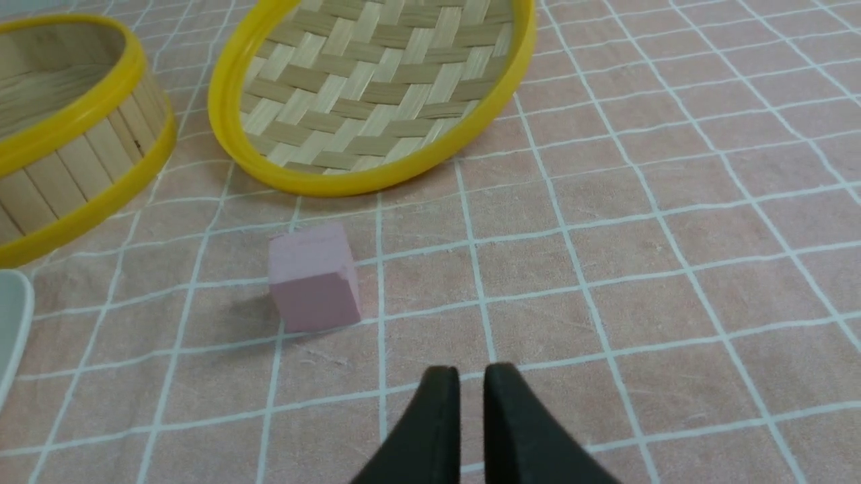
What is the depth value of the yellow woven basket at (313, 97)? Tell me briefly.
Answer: Somewhere near 42.2 centimetres.
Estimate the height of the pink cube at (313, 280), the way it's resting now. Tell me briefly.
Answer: Its top is 3.4 centimetres up.
